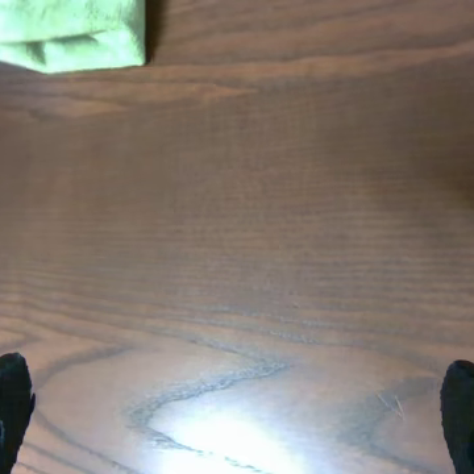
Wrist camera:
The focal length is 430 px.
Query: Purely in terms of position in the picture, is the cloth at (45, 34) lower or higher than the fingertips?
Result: higher
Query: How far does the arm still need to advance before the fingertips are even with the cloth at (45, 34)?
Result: ~0.263 meters
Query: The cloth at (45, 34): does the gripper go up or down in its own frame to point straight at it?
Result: up
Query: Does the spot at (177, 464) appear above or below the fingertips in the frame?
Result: below
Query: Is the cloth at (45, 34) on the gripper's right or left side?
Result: left
